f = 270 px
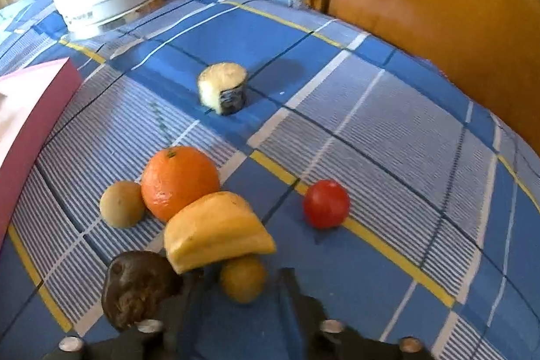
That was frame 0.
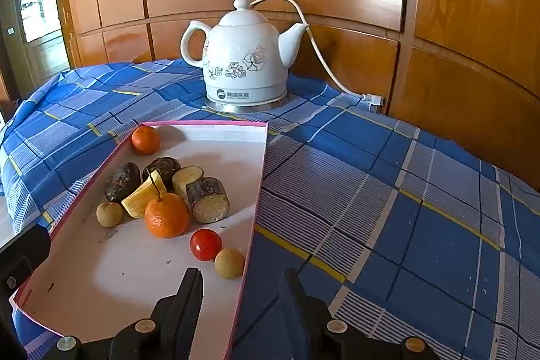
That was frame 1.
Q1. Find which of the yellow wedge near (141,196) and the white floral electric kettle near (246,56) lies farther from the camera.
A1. white floral electric kettle

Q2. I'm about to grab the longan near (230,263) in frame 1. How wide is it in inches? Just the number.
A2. 0.9

